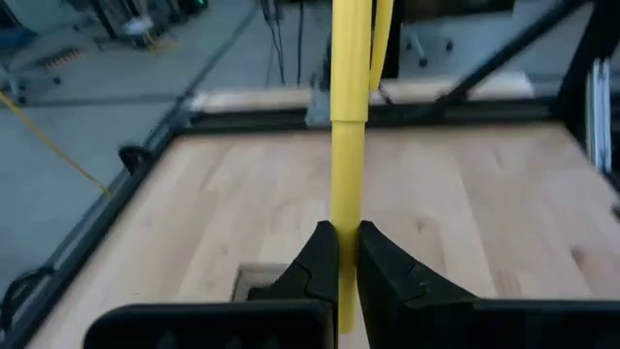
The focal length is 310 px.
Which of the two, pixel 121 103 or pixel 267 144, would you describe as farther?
pixel 121 103

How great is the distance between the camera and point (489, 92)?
602 millimetres

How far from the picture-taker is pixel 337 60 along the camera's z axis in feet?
0.290

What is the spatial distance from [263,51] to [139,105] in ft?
4.318

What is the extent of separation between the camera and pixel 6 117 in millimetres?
2887

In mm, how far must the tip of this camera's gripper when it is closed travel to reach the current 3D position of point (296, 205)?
368

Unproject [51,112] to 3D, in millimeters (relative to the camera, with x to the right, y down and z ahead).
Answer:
(-2409, -597, 2865)

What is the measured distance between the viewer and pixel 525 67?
2.272 metres

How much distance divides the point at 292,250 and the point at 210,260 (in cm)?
11.2

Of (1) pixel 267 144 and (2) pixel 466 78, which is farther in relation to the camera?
(1) pixel 267 144

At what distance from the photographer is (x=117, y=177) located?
2.028 meters

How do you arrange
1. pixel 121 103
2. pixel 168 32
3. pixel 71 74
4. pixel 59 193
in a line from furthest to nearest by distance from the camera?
1. pixel 168 32
2. pixel 71 74
3. pixel 121 103
4. pixel 59 193

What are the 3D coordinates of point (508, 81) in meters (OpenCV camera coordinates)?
(0.399, -0.195, 0.634)

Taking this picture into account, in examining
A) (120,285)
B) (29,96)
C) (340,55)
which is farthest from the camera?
(29,96)

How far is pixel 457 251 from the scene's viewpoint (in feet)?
1.257

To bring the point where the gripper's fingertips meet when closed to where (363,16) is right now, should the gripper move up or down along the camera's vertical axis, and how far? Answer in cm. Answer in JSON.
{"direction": "up", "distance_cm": 6.2}

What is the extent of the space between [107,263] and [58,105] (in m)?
3.410

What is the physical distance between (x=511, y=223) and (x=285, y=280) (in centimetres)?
42.7

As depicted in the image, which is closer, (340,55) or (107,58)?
(340,55)

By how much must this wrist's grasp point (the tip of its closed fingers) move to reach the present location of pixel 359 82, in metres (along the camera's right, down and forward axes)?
(0.003, -0.046, -0.021)

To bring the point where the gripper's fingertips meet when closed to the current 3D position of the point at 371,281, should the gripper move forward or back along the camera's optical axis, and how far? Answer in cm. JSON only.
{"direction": "back", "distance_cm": 3.2}

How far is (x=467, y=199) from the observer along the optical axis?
439 millimetres

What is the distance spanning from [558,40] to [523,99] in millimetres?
2709

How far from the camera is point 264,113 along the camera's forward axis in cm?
64.8

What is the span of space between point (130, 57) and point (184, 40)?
65.6 centimetres

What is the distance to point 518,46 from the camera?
0.459 meters

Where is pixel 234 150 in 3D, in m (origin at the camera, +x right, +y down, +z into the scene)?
(-0.147, -0.051, 0.594)
